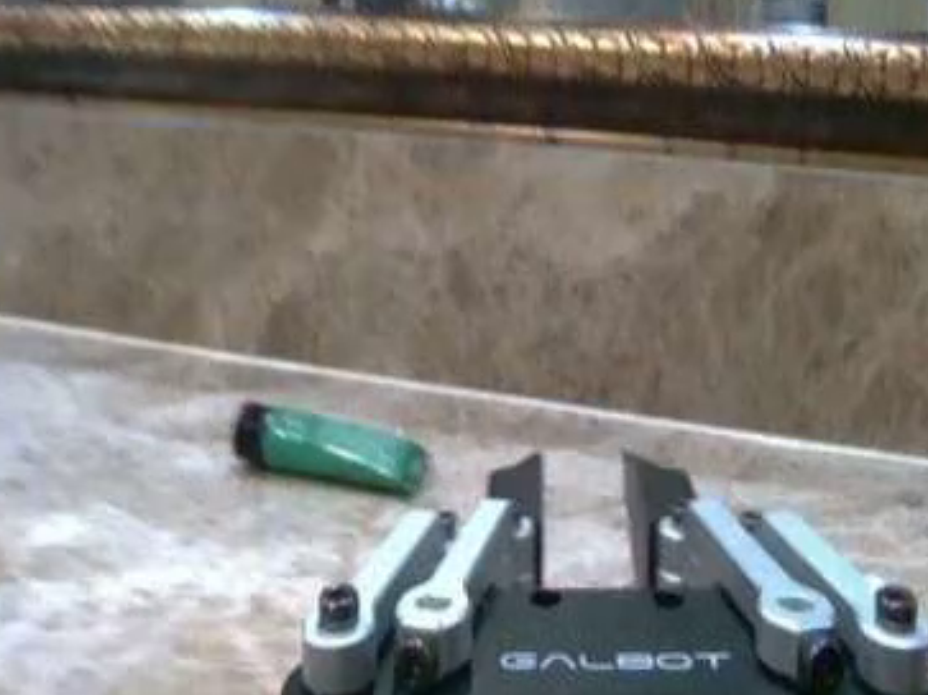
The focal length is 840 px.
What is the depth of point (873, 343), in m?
0.470
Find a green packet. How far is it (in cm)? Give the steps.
Position in the image: (328, 450)
Opposite edges: (234, 431), (428, 467)
Span in pixels = sqrt((428 - 234)^2 + (467 - 431)^2) = 197 px
Physical span ≈ 10.2 cm
Depth = focal length * physical span / span in pixels = 840 * 10.2 / 197 = 43.5 cm
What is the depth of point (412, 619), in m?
0.125
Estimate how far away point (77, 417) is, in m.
0.494
